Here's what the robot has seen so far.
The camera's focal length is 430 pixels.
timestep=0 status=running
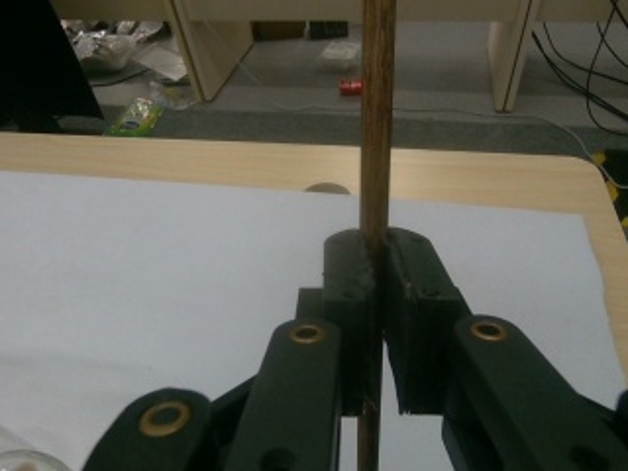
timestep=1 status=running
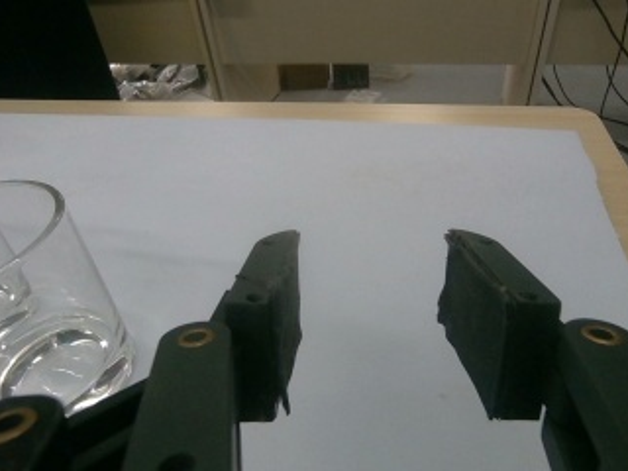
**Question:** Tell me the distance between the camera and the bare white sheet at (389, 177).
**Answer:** 12.0 in or so.

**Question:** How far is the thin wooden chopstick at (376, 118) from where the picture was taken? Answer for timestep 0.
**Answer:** That's 3.1 in.

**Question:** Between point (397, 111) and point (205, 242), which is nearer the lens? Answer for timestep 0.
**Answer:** Point (205, 242) is closest.

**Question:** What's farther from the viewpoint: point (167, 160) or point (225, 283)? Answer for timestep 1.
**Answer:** The farther one is point (167, 160).

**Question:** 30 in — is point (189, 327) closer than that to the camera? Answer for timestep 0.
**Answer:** yep

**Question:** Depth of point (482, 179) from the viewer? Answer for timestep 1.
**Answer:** I'd say 11.5 in.

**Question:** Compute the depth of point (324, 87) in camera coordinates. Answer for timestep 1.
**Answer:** Maybe 92.1 in.

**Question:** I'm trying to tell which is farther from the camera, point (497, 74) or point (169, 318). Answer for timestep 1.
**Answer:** Point (497, 74) is further away.

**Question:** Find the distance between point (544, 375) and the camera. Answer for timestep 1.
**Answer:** Roughly 2.7 in from the viewpoint.

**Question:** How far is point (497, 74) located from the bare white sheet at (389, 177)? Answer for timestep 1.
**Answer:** I get 92.8 in.

